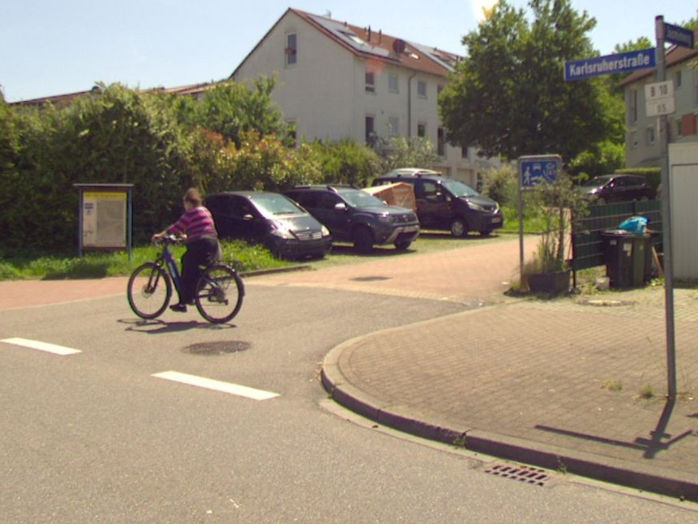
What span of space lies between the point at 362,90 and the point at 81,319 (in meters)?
39.2

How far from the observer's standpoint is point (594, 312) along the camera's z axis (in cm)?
1043

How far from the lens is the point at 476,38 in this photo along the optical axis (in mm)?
43476

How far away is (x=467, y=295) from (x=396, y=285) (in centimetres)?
151

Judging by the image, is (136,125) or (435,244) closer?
(136,125)

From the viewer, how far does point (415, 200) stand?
23.9 metres

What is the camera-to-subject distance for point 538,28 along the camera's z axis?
42510mm

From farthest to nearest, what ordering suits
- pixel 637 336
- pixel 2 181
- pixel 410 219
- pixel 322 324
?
pixel 410 219, pixel 2 181, pixel 322 324, pixel 637 336

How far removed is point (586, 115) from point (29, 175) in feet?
99.1

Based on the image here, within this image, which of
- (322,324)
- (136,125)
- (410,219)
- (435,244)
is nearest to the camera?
(322,324)

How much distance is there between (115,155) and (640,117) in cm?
4030

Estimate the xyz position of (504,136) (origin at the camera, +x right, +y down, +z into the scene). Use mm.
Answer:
(8934, -7044, 46425)

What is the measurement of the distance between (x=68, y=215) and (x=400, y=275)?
8627mm

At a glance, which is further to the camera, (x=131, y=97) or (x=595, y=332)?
(x=131, y=97)

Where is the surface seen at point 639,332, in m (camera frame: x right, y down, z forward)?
(3.13, 0.73, 8.90)

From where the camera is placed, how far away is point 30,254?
1805 centimetres

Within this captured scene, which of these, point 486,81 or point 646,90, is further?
point 646,90

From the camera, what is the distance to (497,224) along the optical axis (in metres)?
24.1

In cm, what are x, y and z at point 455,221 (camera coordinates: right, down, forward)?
(317, -118, 2413)

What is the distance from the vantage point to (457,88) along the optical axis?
46180 millimetres

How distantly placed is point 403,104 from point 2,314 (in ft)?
154

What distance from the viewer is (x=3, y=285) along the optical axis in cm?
642

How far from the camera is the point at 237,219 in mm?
10275
